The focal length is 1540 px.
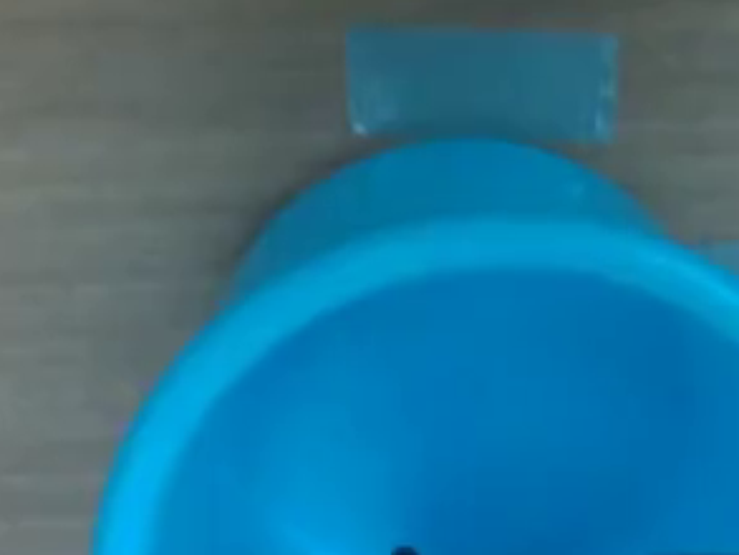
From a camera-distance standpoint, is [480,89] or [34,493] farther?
[34,493]

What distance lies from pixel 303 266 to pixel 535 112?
0.083 metres

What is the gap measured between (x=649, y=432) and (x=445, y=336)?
0.126ft

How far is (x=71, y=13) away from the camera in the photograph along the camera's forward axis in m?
0.244

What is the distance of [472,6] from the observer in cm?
24.4

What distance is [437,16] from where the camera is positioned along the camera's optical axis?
0.244 metres

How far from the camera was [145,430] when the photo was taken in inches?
7.32

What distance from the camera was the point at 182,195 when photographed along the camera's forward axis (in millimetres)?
254

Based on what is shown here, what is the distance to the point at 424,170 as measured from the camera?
0.740ft

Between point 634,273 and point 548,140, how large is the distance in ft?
0.244

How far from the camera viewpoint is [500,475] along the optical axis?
26.6 centimetres

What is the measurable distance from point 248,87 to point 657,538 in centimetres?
10.0

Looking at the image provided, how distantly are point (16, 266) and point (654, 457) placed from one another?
111 mm

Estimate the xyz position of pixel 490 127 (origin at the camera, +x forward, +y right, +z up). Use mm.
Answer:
(250, 20, 25)

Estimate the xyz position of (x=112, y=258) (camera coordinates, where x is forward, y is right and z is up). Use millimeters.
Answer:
(257, -42, 3)

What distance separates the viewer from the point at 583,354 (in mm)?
258

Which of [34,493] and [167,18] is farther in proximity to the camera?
[34,493]

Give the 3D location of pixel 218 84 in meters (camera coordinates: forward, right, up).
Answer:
(0.248, -0.024, 0.031)

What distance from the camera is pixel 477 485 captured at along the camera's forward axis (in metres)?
0.267

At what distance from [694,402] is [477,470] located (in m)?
0.040
